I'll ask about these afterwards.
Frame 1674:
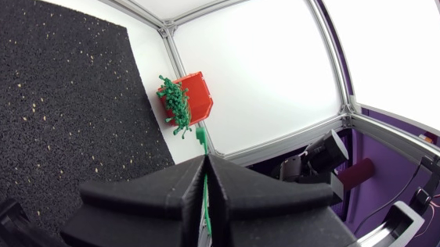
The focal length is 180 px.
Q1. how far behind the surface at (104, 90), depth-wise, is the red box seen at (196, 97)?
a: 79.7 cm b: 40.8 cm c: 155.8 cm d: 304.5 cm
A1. b

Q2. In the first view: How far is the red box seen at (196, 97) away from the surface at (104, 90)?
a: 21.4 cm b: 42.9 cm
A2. b

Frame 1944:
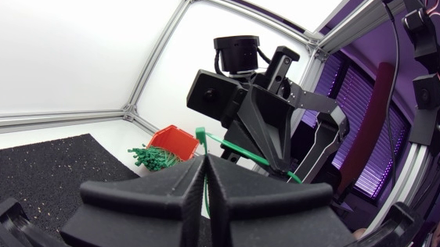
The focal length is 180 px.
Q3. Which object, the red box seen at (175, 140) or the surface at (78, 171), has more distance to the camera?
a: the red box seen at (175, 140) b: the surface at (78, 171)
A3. a

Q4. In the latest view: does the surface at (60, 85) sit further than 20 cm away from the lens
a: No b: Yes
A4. b

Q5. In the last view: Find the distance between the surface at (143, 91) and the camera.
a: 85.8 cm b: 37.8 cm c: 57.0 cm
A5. a

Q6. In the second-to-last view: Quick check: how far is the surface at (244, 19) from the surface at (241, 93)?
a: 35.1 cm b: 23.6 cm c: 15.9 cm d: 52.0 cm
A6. a

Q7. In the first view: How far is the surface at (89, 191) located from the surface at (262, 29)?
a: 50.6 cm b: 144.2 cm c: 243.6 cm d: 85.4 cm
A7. d

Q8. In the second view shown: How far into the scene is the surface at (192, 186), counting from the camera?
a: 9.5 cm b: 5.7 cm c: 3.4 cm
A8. b

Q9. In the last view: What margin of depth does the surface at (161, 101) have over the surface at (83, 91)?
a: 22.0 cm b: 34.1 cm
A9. b

